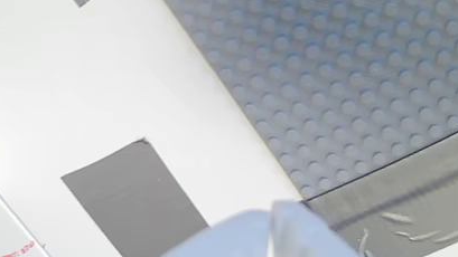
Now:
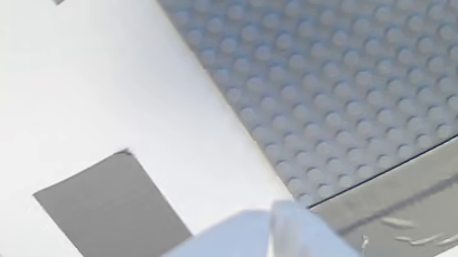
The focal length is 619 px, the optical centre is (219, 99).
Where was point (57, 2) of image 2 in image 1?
[79, 5]
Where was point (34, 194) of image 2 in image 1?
[62, 177]
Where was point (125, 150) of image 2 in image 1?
[143, 139]
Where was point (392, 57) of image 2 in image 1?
[384, 60]
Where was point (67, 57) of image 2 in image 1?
[89, 54]
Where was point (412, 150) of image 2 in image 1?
[406, 148]
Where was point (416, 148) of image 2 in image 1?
[409, 147]
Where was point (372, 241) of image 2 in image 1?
[371, 235]
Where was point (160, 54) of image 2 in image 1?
[172, 53]
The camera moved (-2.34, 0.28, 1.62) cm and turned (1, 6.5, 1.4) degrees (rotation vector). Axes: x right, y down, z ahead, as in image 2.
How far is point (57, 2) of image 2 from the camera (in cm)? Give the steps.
Same point in image 1: (79, 5)
Lens distortion: too large to triangulate
Estimated depth ≈ 20.4 cm
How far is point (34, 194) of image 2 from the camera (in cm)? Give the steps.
Same point in image 1: (62, 177)
Lens distortion: too large to triangulate
Estimated depth ≈ 24.1 cm
